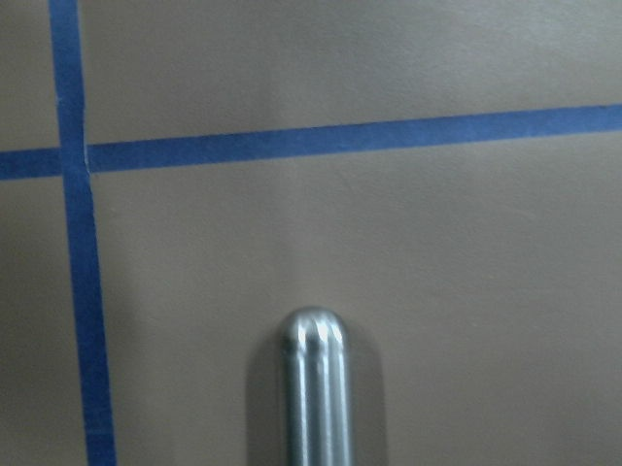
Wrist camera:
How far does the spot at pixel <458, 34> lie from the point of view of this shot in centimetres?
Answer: Depth: 16.1 cm.
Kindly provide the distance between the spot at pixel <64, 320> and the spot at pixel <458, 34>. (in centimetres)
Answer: Close to 17.0 cm.
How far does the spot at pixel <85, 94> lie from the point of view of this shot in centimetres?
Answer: Close to 15.6 cm.
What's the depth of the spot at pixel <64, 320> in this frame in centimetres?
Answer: 15.4 cm from the camera.
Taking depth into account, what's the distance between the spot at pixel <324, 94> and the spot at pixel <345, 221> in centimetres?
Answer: Roughly 4.5 cm in a straight line.
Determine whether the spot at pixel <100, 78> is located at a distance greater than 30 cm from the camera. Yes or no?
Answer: No
